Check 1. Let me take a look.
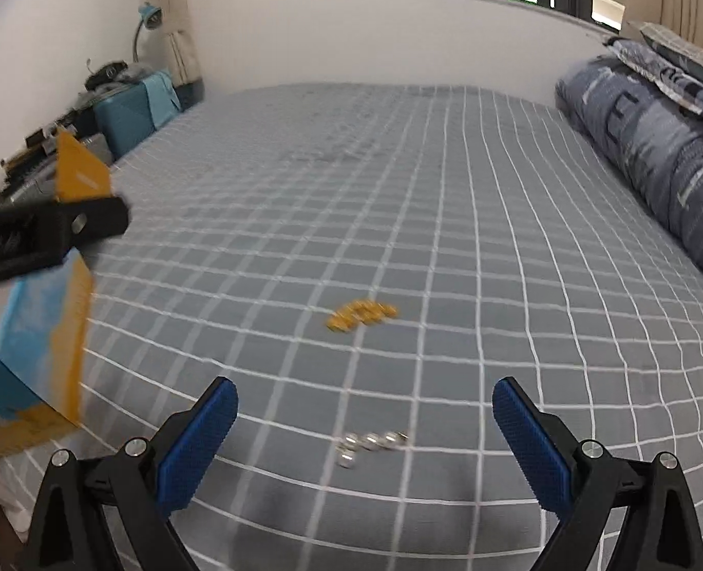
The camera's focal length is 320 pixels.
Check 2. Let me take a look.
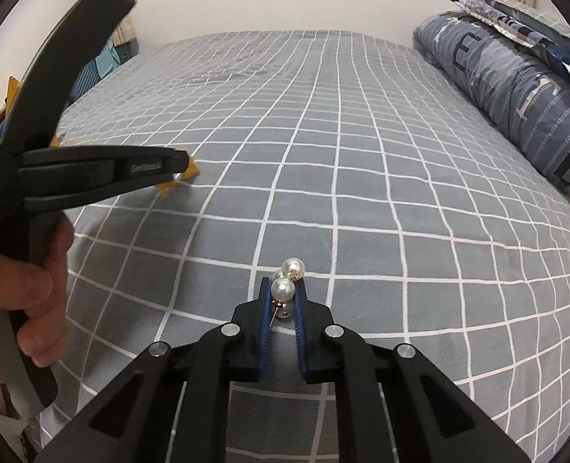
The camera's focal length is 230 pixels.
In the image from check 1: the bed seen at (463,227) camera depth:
38.6 centimeters
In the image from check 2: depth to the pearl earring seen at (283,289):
10.9 centimeters
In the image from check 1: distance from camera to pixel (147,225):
44.4 centimeters
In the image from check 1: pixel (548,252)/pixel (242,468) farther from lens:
Pixel (548,252)
